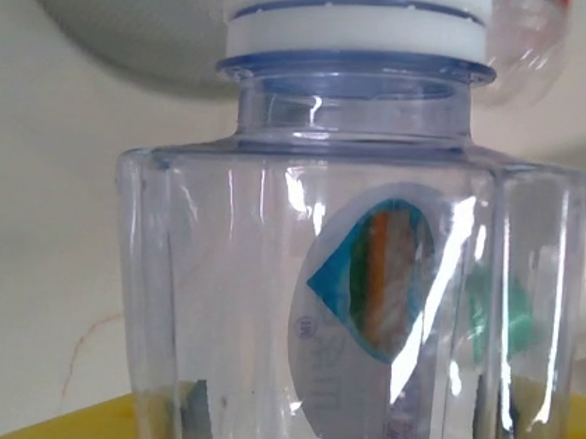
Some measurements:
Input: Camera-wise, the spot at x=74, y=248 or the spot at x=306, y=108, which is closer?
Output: The spot at x=306, y=108
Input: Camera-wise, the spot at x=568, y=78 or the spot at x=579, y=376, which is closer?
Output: The spot at x=579, y=376
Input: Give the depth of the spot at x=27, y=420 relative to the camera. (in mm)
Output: Around 251 millimetres
